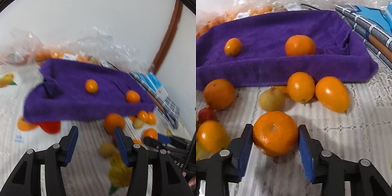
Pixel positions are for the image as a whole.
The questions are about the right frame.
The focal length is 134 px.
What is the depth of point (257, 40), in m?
0.258
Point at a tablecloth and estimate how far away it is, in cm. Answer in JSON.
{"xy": [359, 124], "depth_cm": 11.7}
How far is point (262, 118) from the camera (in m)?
0.111
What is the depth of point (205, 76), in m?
0.174
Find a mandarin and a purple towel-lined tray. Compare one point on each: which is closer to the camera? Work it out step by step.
Mandarin: pixel (275, 133), depth: about 10.0 cm
Purple towel-lined tray: pixel (273, 70), depth: about 15.5 cm
Compare the depths: 10.0 < 15.5
Closer to the camera: mandarin
